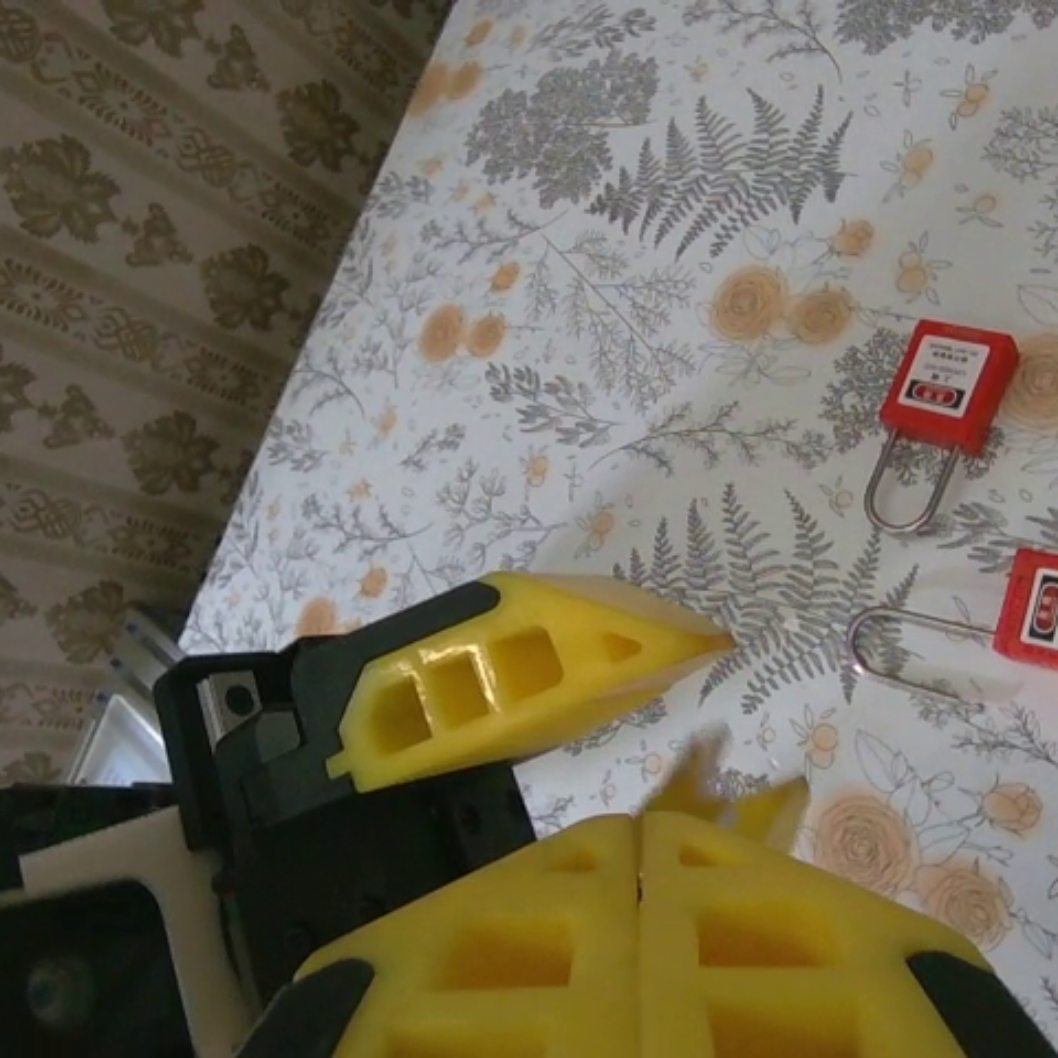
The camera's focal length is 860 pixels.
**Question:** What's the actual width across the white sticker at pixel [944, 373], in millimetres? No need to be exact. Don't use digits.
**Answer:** twenty-six millimetres

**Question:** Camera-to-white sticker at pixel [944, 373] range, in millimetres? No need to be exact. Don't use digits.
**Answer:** three hundred thirty-seven millimetres

